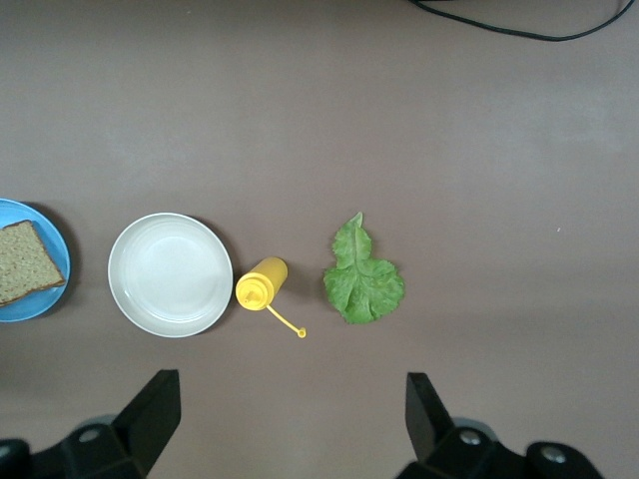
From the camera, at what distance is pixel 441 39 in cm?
55.7

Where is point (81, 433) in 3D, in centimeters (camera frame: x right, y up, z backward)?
(-6.6, -5.3, -10.5)

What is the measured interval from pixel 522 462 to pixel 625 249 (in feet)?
2.08

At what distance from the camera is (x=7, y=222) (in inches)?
24.04

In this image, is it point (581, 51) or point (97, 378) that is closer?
point (581, 51)

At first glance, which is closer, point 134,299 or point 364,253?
point 364,253

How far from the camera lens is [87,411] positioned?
0.66m

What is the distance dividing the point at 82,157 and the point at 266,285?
391mm

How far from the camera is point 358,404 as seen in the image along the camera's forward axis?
0.64 m

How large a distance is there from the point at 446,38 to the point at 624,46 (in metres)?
0.25

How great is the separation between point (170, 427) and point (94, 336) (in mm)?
607

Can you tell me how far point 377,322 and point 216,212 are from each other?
0.31 metres

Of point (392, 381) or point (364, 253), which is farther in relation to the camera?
point (392, 381)

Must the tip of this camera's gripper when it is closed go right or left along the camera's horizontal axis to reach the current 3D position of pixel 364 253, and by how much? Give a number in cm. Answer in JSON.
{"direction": "right", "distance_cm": 7.6}

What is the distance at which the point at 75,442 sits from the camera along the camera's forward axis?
0.10 m

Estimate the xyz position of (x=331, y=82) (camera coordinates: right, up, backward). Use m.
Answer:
(0.015, 0.236, -0.573)

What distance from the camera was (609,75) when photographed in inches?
21.74

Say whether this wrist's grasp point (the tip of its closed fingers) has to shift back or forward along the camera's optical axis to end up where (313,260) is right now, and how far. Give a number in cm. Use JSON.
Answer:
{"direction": "forward", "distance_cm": 44.7}

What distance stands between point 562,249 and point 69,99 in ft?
2.62

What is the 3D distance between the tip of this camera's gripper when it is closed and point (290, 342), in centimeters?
47.9

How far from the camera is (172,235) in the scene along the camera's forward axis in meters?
0.61

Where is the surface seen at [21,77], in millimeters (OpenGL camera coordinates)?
(-467, 255, -595)

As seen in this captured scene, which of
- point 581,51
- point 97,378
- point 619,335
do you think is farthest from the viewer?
point 97,378

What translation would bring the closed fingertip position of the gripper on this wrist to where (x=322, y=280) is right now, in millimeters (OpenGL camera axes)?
(12, -4, -451)

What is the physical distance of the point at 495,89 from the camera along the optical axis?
0.56m

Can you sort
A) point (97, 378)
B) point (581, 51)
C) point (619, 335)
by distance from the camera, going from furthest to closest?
point (97, 378)
point (619, 335)
point (581, 51)

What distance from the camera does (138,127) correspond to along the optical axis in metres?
0.60
